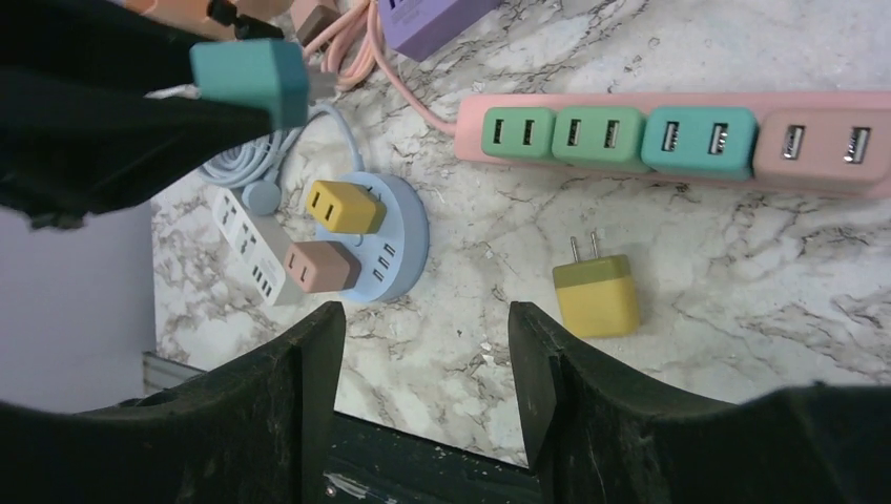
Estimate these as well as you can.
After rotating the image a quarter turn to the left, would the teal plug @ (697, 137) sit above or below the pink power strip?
above
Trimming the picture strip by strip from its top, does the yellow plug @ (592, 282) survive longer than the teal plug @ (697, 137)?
yes
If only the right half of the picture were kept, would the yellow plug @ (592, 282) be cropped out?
no
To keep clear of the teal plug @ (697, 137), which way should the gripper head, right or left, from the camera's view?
left
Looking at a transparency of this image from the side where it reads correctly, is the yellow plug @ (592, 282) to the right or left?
right
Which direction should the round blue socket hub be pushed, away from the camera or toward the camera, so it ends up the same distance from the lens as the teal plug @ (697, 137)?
toward the camera
